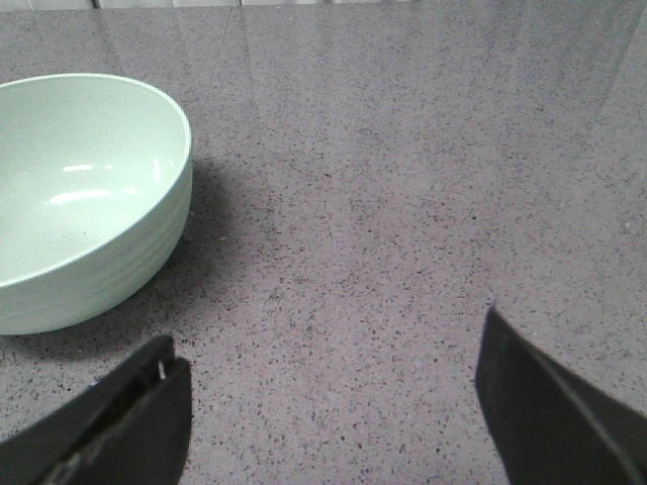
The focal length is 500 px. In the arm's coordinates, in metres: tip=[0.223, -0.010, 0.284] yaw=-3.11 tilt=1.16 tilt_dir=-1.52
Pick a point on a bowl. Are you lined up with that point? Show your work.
Bowl: at (81, 192)
Spot straight below the gripper: below the picture
Offset right in the picture ≈ -0.197 m
Offset up in the picture ≈ 0.241 m
Picture right, in the arm's axes = (cos(yaw), sin(yaw)) = (cos(-3.11), sin(-3.11)) = (-1.000, -0.032)
Picture up, in the arm's axes = (-sin(yaw), cos(yaw)) = (0.032, -1.000)
Move = offset right × picture right + offset up × picture up = -0.197 × (-1.000, -0.032) + 0.241 × (0.032, -1.000) = (0.205, -0.235) m
Goal = tip + move = (0.223, -0.010) + (0.205, -0.235) = (0.428, -0.245) m
Distance to move = √(0.205² + (-0.235)²) = 0.312 m
Lined up (within 0.02 m)? 0.312 ≥ 0.02, so no
